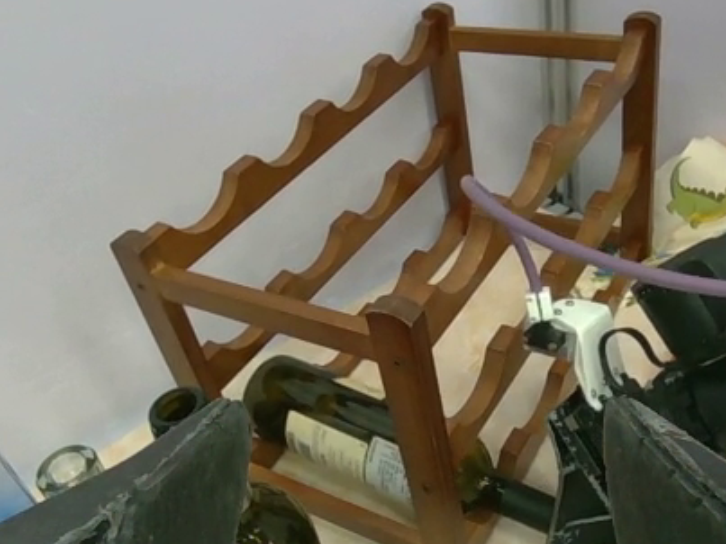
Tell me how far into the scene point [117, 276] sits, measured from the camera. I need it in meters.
0.716 meters
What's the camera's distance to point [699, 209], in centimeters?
74.9 centimeters
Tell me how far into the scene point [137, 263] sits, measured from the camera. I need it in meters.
0.515 meters
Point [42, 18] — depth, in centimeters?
60.0 centimeters
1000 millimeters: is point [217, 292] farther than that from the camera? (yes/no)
no
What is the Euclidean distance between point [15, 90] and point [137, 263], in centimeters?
19.7 centimeters
